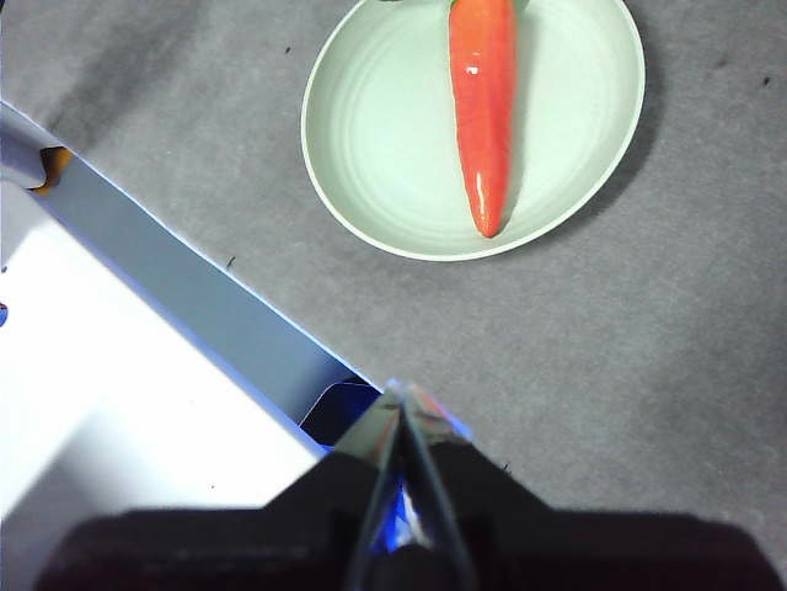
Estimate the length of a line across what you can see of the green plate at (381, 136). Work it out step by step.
Physical size: about 19.3 cm
Edges: (301, 131), (633, 131)
Size in pixels = 633 - 301 = 332 px
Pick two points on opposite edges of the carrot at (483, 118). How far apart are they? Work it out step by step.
Physical size: about 3.2 cm
Edges: (456, 119), (512, 117)
Size in pixels = sqrt((512 - 456)^2 + (119 - 117)^2) = 56 px
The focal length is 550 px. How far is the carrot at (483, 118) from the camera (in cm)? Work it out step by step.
Distance = focal length * physical size / size in pixels = 550 * 3.2 / 56 = 31.4 cm
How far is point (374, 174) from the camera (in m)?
0.351
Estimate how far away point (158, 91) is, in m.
0.431
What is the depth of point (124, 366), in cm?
38.3
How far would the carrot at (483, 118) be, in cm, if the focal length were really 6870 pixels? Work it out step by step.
Distance = focal length * physical size / size in pixels = 6870 * 3.2 / 56 = 392.6 cm
